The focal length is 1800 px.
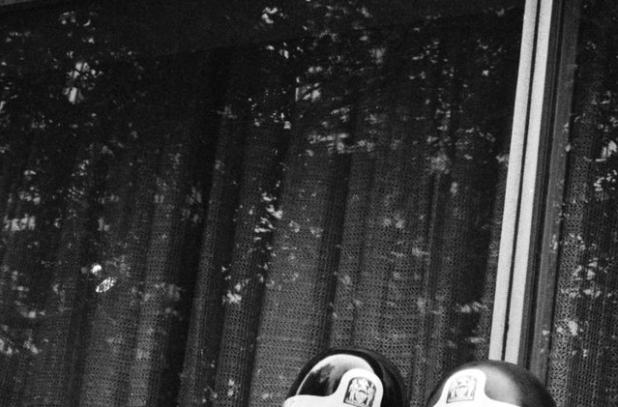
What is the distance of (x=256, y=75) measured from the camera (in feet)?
21.8

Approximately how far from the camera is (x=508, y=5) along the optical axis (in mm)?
6136

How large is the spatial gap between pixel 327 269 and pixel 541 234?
810mm

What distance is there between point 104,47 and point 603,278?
7.93 feet

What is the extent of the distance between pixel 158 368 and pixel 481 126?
1429mm

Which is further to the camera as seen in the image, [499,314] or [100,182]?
[100,182]

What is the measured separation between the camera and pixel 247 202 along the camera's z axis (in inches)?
255

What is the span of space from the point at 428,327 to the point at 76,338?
4.72 ft

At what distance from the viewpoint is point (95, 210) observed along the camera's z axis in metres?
6.82

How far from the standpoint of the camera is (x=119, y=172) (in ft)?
22.4

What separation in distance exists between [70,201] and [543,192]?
1992mm

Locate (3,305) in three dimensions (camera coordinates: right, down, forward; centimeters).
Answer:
(-114, 38, 686)

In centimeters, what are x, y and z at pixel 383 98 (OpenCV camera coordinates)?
(26, -37, 633)

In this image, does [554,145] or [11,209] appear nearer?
[554,145]

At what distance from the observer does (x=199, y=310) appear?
638 centimetres

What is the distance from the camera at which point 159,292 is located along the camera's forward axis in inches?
256

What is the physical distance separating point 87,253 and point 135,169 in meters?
0.36

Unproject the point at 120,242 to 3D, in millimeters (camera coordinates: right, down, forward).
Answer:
(-693, 141, 6696)

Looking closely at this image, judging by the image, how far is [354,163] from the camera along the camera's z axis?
6282 mm

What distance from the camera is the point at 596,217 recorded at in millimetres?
5698
